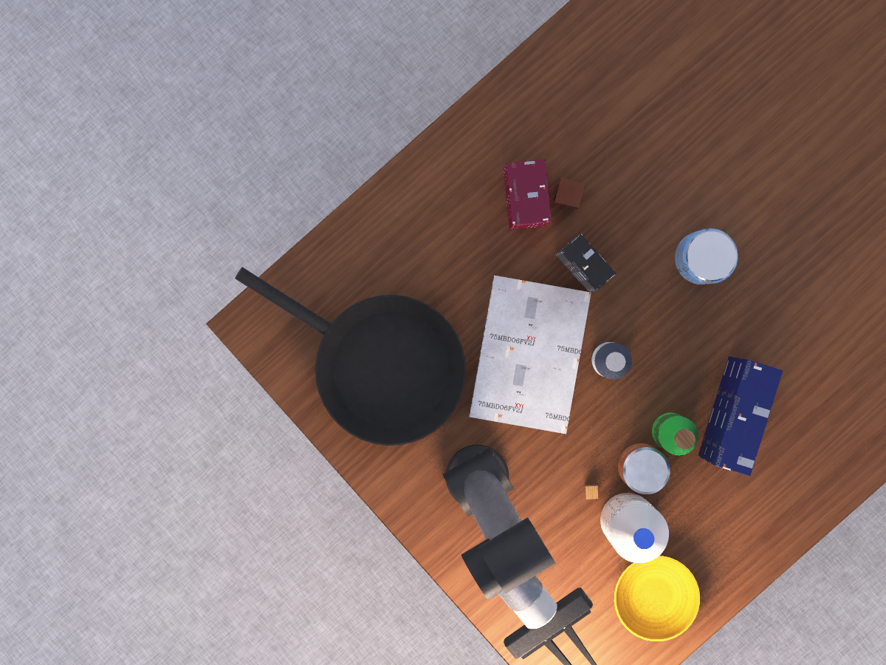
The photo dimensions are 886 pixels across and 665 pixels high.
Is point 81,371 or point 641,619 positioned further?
point 81,371

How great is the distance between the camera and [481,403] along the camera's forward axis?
3.71 metres

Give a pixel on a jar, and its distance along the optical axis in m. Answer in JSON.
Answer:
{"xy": [706, 256], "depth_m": 3.574}

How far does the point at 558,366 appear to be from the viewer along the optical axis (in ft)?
12.15

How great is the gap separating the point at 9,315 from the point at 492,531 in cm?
139.6

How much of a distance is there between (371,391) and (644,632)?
583 millimetres

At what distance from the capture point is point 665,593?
3.73 metres

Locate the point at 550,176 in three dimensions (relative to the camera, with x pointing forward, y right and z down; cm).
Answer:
(372.2, 17.3, -25.1)

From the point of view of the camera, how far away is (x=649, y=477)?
11.869 feet

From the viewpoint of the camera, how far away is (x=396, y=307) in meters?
3.71

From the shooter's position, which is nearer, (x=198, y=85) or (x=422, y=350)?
(x=422, y=350)

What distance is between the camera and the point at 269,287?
366.1 centimetres

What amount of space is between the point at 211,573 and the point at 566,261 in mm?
1158

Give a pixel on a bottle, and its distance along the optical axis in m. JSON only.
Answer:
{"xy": [675, 434], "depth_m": 3.521}

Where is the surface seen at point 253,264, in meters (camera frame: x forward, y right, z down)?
(4.384, -0.358, -0.128)

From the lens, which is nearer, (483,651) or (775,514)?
(775,514)

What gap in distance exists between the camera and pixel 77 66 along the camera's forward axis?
4.38 meters

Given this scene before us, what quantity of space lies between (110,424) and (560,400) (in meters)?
1.07

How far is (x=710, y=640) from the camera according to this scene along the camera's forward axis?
4392 mm
